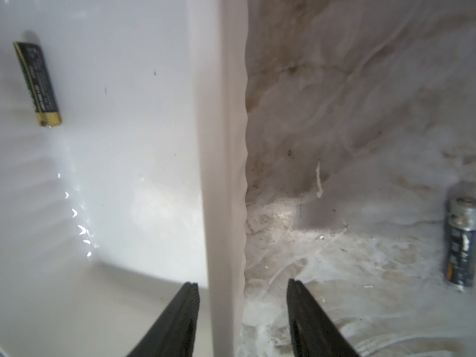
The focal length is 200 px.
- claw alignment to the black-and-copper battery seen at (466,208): 9.1 cm to the right and 4.0 cm up.
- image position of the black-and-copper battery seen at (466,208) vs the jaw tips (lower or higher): Higher.
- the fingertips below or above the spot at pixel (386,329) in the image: Above.
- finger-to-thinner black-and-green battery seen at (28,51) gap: 16.7 cm.
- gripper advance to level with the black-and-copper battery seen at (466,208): 0.6 cm.
